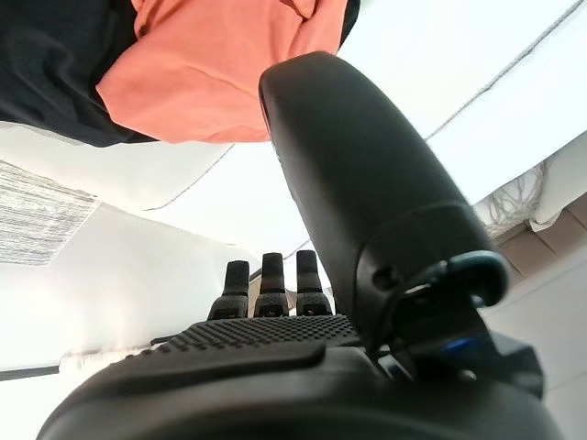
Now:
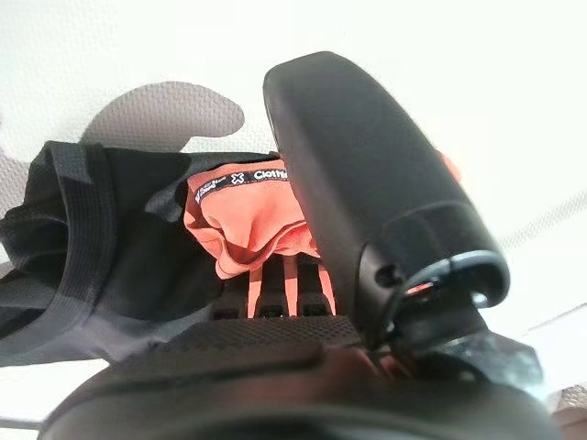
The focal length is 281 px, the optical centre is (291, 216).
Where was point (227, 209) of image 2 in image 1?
out of view
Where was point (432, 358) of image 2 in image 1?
on the gripper
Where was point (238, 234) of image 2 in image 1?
out of view
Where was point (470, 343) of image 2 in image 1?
on the gripper
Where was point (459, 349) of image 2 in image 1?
on the gripper
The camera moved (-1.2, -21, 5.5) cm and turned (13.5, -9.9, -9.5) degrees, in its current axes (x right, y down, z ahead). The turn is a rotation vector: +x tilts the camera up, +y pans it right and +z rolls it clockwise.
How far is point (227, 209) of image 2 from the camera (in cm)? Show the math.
In image 1: out of view, so can't triangulate
Estimated depth ~ 12.9 cm
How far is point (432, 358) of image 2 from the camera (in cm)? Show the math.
In image 1: it moves with the camera, so can't triangulate
Estimated depth ~ 5.0 cm
